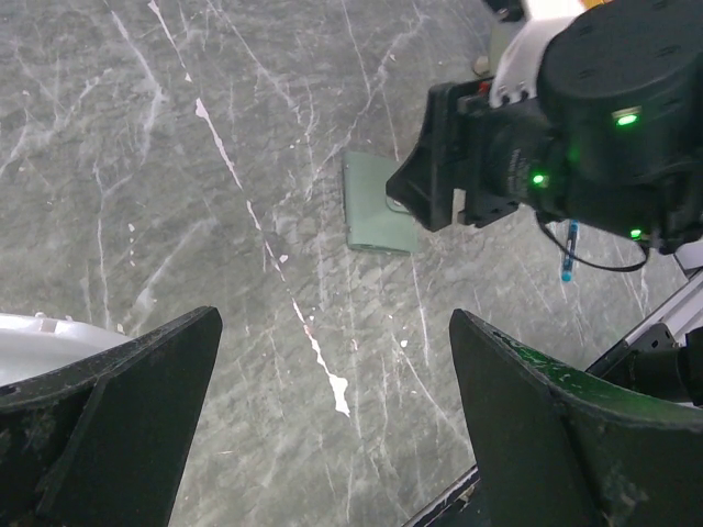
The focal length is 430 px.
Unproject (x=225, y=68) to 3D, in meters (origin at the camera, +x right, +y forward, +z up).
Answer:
(-0.127, 0.434, 0.201)

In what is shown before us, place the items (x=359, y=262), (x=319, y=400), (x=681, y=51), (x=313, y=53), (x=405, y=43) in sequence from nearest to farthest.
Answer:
(x=681, y=51) < (x=319, y=400) < (x=359, y=262) < (x=313, y=53) < (x=405, y=43)

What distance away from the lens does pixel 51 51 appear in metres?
0.367

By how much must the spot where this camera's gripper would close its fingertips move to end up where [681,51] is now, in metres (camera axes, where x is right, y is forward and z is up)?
(0.119, 0.006, 0.097)

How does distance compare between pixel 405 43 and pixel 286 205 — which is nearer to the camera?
pixel 286 205

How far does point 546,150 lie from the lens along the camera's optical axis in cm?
24.6

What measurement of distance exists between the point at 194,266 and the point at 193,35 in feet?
0.802

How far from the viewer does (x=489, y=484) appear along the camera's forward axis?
108mm

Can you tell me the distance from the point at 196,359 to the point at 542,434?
0.097m

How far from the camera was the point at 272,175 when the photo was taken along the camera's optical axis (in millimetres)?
419

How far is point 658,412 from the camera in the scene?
63 millimetres

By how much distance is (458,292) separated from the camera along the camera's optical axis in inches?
18.35

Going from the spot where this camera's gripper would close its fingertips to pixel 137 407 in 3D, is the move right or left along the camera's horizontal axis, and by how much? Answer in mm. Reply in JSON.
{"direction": "left", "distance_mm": 48}

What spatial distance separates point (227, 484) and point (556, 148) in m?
0.322

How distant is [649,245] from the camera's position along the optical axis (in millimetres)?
226

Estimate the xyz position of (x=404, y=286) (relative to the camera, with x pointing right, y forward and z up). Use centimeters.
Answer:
(5.6, 44.1, -2.0)

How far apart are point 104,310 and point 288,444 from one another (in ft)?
0.581

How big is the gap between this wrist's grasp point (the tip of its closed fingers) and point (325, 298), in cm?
25.3

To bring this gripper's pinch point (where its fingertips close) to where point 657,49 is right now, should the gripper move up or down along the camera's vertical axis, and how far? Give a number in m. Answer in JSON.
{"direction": "up", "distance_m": 0.100}

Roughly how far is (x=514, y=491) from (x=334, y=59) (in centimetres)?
50.2

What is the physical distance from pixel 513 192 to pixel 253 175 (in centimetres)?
24.3

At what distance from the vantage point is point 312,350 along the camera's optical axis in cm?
38.0

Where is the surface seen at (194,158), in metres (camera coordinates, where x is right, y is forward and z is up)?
(-0.142, 0.391, 0.098)

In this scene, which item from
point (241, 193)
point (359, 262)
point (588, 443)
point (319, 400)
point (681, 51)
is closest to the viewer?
point (588, 443)

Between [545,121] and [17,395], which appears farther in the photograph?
[545,121]

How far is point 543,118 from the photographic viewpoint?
252 millimetres
